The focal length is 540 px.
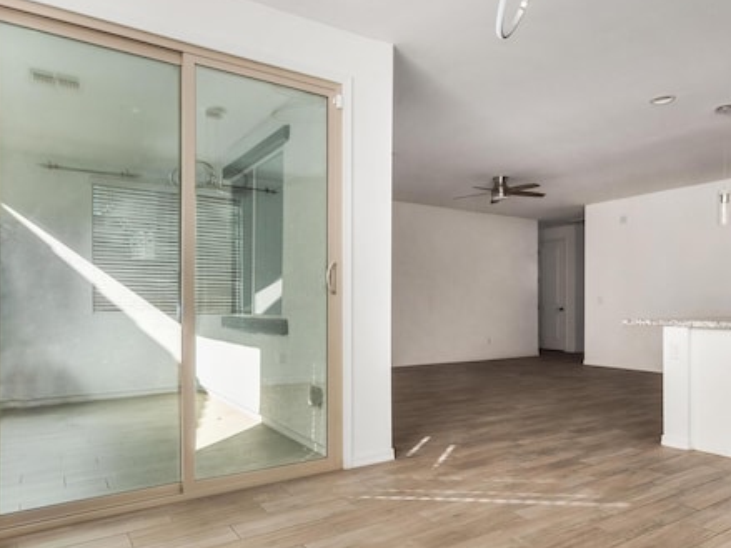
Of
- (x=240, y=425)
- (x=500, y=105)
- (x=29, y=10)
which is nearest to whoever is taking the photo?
(x=29, y=10)

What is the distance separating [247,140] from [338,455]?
1.89 m

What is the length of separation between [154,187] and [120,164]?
178 millimetres

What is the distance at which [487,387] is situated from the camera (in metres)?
6.30

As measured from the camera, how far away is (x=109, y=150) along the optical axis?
2681 millimetres

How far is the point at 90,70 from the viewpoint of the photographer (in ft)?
8.74

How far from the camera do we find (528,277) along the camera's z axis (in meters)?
9.93

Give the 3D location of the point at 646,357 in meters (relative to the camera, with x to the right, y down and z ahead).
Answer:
(4.12, 1.22, 7.65)

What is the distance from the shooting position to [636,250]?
7834 millimetres

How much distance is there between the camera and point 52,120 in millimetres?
2572

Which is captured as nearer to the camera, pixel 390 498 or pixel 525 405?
pixel 390 498

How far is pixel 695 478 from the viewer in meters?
2.94

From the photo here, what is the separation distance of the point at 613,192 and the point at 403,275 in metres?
3.29

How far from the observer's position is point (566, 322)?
34.0 ft

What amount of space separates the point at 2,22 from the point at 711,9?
3.50 m

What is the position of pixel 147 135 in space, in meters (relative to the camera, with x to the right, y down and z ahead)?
(-1.08, -0.68, 2.77)

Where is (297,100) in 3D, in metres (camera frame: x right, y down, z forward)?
(-0.39, -1.00, 3.22)

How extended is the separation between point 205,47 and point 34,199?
3.73 ft

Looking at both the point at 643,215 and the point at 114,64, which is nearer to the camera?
the point at 114,64

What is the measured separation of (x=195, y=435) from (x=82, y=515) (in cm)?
60

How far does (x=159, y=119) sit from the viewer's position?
281 cm

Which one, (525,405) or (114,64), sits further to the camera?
(525,405)

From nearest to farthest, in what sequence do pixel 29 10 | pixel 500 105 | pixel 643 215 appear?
pixel 29 10 < pixel 500 105 < pixel 643 215
